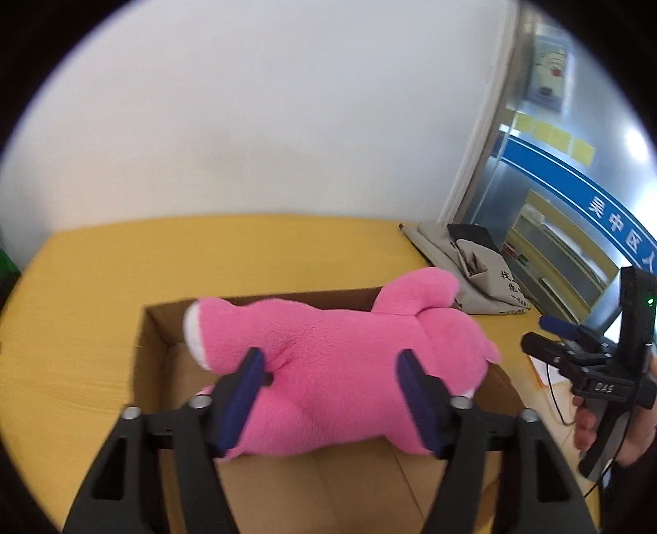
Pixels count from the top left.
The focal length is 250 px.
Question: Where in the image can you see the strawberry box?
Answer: I can't spot any strawberry box.

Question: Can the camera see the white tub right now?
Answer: No

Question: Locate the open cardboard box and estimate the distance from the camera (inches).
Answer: [158, 328], 10 inches

